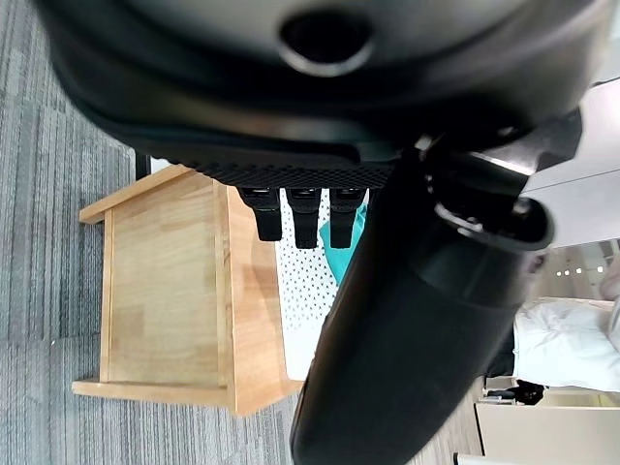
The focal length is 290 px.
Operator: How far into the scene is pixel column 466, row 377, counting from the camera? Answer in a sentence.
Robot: The camera is 6.2 cm from pixel column 466, row 377.
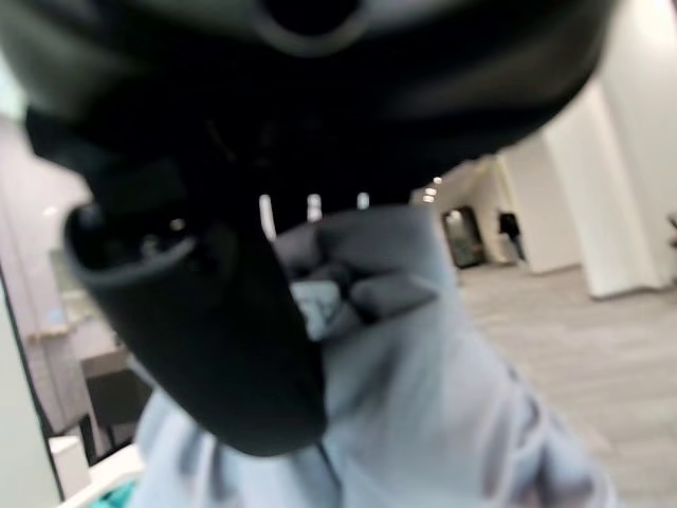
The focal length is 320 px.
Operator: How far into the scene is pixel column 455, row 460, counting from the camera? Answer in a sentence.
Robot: The camera is 8.5 cm from pixel column 455, row 460.
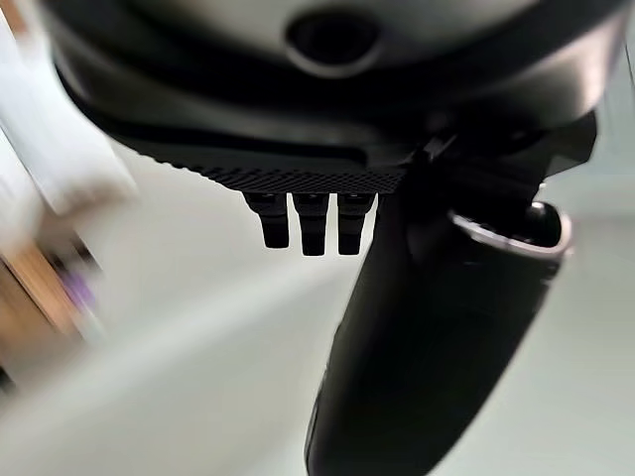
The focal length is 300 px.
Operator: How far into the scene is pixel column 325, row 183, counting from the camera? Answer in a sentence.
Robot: The camera is 8.7 cm from pixel column 325, row 183.
